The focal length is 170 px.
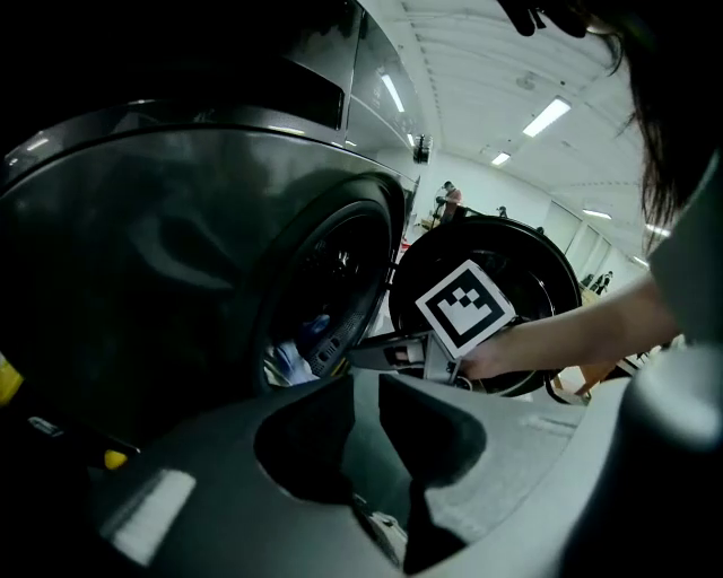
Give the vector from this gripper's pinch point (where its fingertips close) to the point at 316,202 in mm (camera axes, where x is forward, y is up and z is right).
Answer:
(9, 122, -43)

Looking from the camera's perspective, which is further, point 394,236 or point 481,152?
point 481,152

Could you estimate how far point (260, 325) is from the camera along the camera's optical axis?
12.5 cm

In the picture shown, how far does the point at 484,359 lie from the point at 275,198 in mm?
219

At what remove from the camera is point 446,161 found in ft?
12.811

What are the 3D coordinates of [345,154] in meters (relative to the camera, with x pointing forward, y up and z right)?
(0.107, 0.105, -0.014)

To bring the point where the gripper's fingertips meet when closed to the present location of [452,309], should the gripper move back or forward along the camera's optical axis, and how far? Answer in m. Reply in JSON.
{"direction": "forward", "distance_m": 0.027}

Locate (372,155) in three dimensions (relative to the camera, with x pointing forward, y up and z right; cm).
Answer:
(13.5, 13.0, 0.8)

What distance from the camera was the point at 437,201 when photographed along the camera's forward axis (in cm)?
324.8

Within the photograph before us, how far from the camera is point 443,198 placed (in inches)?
124.14

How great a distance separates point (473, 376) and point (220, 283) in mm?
231

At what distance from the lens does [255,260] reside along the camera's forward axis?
3.80 inches

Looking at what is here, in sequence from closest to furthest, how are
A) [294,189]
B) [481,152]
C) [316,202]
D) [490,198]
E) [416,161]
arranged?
[294,189] → [316,202] → [416,161] → [481,152] → [490,198]

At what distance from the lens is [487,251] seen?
0.914 ft

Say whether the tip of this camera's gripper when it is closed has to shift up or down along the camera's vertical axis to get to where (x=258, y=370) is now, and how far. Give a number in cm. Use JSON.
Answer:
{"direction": "down", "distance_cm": 2.2}

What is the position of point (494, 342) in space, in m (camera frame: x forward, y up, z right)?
(0.141, -0.050, 0.130)

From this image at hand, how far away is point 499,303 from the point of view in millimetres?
119

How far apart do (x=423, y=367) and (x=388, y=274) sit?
339 millimetres

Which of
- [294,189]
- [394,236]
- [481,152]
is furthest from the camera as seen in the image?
[481,152]

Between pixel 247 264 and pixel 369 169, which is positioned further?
pixel 369 169

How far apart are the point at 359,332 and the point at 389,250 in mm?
243

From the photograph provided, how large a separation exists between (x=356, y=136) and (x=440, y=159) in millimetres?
5800

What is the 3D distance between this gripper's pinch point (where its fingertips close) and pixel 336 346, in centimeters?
32.7

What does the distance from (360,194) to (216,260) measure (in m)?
0.147

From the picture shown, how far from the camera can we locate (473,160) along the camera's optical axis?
3.634 m

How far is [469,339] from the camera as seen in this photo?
0.411 ft
